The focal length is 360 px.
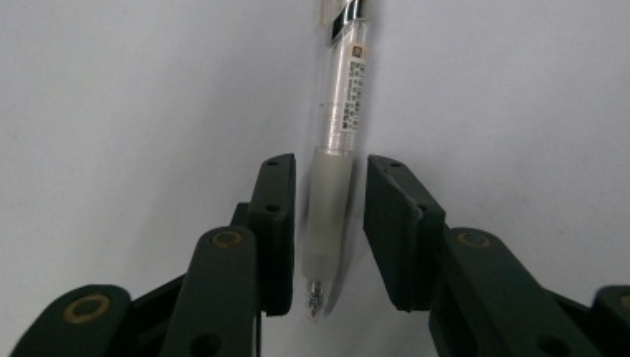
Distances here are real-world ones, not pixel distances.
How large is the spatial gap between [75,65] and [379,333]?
0.466ft

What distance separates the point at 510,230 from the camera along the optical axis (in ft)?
0.357

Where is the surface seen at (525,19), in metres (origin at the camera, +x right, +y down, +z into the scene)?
(0.059, -0.045, 0.101)

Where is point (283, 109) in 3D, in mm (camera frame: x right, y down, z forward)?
(-10, -22, 116)

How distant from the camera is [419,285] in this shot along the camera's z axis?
8.0 centimetres

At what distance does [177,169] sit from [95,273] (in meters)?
0.056

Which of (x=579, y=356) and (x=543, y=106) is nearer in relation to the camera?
(x=579, y=356)

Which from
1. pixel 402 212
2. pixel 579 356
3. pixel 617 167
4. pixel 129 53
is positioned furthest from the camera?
pixel 129 53

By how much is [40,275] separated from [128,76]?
0.291 feet

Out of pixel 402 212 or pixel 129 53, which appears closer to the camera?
pixel 402 212

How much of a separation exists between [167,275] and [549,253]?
5.01 inches

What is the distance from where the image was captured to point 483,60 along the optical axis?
0.104 metres

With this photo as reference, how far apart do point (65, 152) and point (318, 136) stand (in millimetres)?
97

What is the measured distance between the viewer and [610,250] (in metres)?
0.105

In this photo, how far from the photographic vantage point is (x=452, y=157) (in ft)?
0.358

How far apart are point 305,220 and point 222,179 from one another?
0.106 feet

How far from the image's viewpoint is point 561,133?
103 millimetres

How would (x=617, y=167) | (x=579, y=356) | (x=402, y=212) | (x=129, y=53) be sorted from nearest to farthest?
(x=579, y=356) < (x=402, y=212) < (x=617, y=167) < (x=129, y=53)

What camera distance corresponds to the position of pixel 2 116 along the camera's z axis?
0.135 meters

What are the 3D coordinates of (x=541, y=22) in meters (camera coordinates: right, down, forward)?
(0.063, -0.043, 0.101)

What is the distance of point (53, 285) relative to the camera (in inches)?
5.51

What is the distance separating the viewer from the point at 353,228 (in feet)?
0.384

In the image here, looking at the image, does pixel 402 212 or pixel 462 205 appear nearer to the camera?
pixel 402 212
